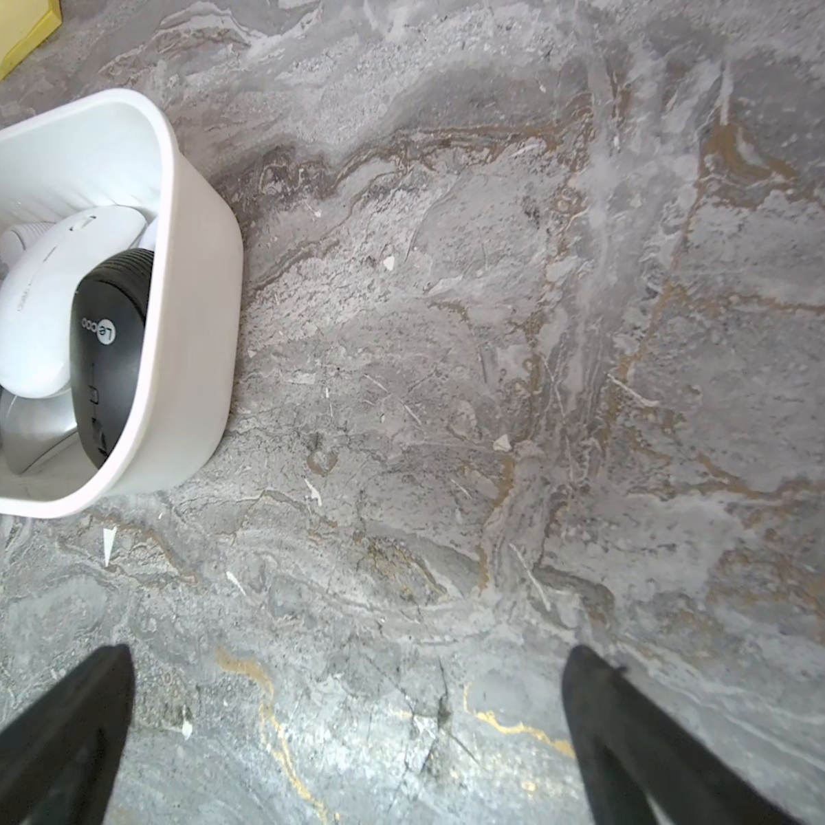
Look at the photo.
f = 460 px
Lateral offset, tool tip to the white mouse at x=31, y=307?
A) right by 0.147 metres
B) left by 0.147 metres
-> B) left by 0.147 metres
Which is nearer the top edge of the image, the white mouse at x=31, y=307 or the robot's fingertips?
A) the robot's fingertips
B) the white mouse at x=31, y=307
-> B) the white mouse at x=31, y=307
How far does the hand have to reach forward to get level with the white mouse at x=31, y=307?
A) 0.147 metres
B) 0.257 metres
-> A) 0.147 metres
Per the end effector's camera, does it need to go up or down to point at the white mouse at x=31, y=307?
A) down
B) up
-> B) up
